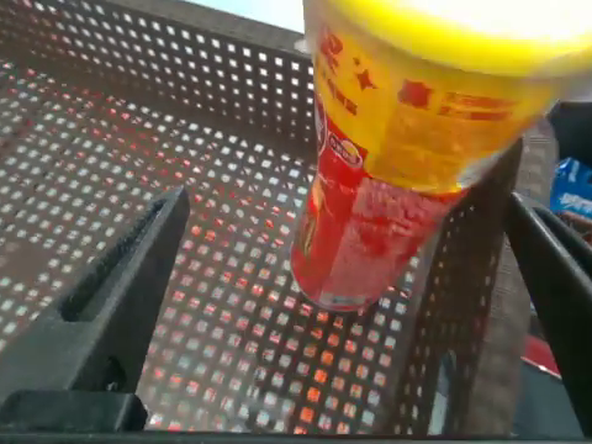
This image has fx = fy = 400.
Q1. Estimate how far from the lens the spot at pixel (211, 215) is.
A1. The depth is 29.0 centimeters.

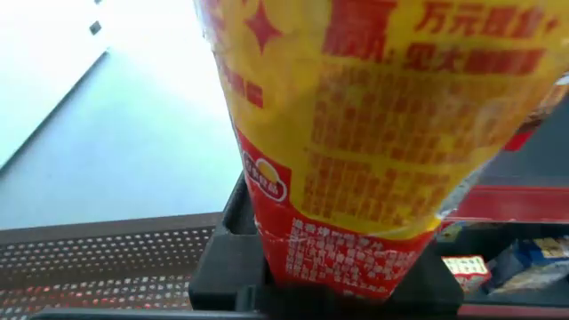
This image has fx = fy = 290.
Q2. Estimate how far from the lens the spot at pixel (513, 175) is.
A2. The depth is 30.2 centimeters.

